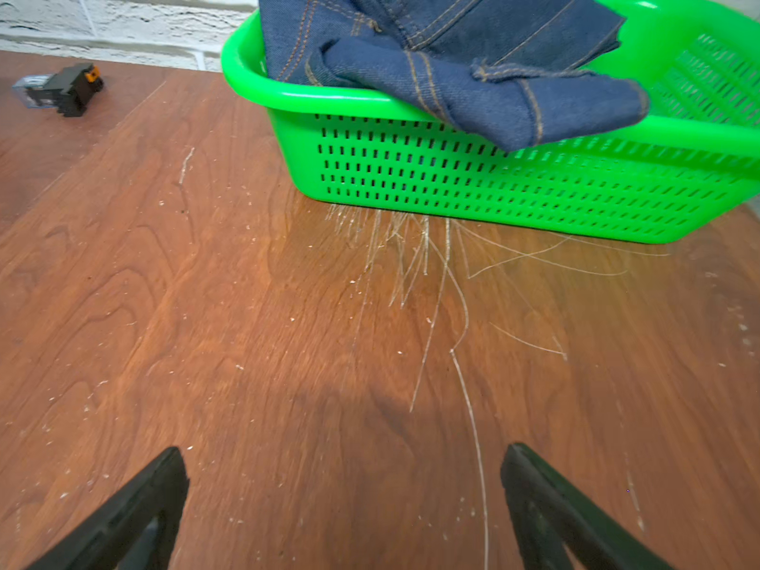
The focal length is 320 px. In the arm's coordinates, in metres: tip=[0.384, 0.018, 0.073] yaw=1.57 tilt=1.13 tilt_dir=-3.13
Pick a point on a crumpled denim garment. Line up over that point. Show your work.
Crumpled denim garment: at (475, 83)
Where the gripper would land: (354, 496)
Error right in the picture ≈ 0.056 m
Error up in the picture ≈ 0.140 m
Picture right, in the arm's axes = (cos(yaw), sin(yaw)) = (cos(1.57), sin(1.57)) = (0.001, 1.000)
Picture up, in the arm's axes = (-sin(yaw), cos(yaw)) = (-1.000, 0.001)
Move = error right × picture right + error up × picture up = 0.056 × (0.001, 1.000) + 0.140 × (-1.000, 0.001) = (-0.140, 0.056) m
Goal = tip + move = (0.384, 0.018) + (-0.140, 0.056) = (0.244, 0.074) m
Distance to move = √((-0.140)² + 0.056²) = 0.151 m
Lined up already (within 0.02 m)? 0.151 ≥ 0.02, so no
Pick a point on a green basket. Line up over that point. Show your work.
Green basket: at (499, 189)
Where the gripper would land: (354, 496)
Error right in the picture ≈ 0.097 m
Error up in the picture ≈ 0.161 m
Picture right, in the arm's axes = (cos(yaw), sin(yaw)) = (cos(1.57), sin(1.57)) = (0.001, 1.000)
Picture up, in the arm's axes = (-sin(yaw), cos(yaw)) = (-1.000, 0.001)
Move = error right × picture right + error up × picture up = 0.097 × (0.001, 1.000) + 0.161 × (-1.000, 0.001) = (-0.161, 0.097) m
Goal = tip + move = (0.384, 0.018) + (-0.161, 0.097) = (0.223, 0.115) m
Distance to move = √((-0.161)² + 0.097²) = 0.188 m
Lined up already (within 0.02 m)? 0.188 ≥ 0.02, so no
